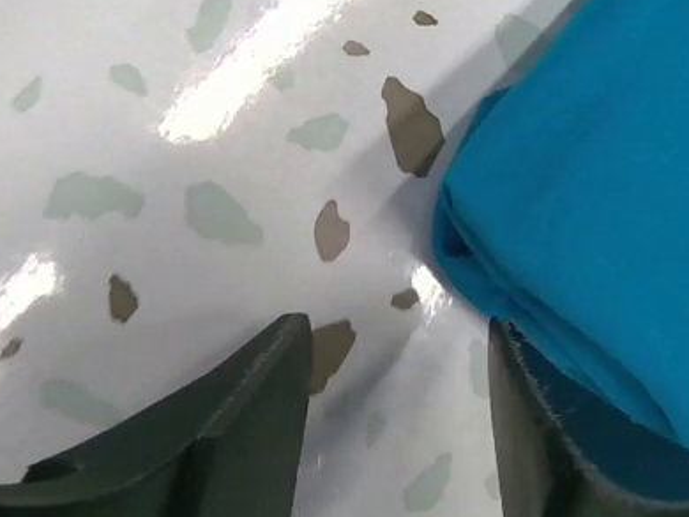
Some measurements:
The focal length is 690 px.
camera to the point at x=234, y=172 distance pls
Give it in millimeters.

160 mm

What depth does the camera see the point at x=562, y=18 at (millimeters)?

176 mm

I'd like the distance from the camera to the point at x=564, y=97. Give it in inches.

6.7 in

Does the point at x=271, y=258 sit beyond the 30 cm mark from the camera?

no

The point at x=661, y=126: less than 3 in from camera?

no

